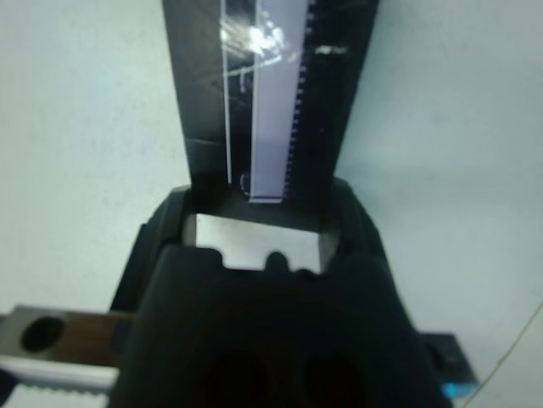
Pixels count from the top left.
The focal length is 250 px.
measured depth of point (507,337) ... 6 inches
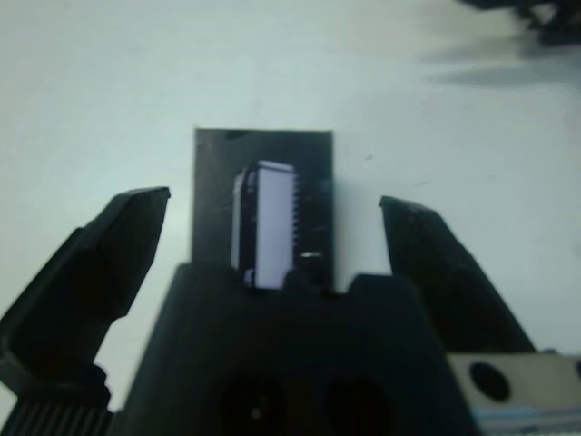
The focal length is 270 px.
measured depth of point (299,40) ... 7 inches
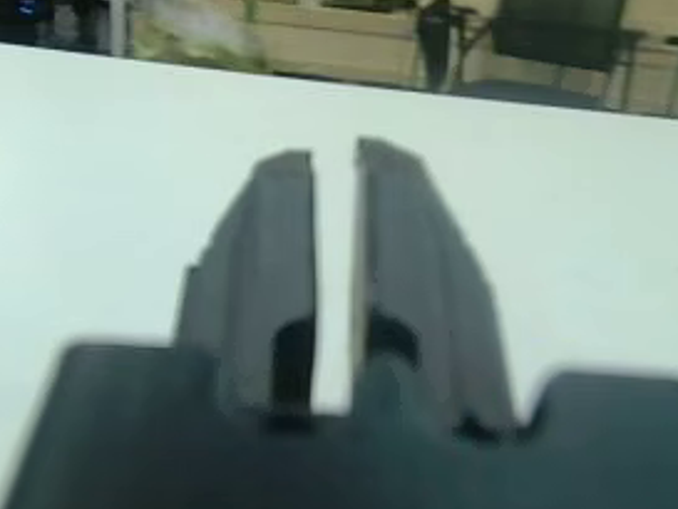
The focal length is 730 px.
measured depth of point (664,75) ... 120 inches
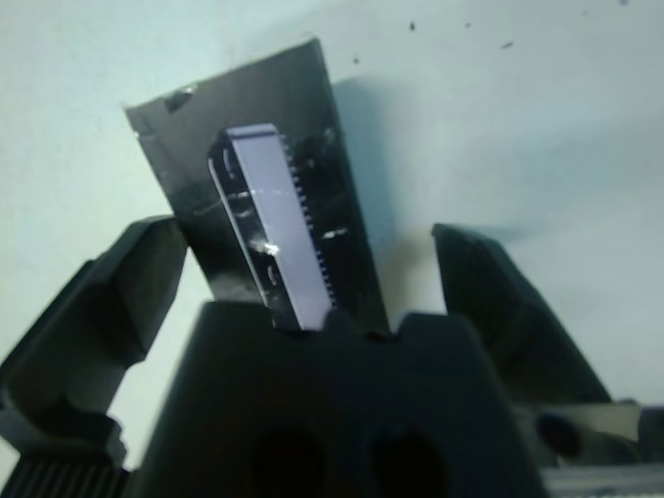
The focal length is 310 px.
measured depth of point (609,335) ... 5 inches
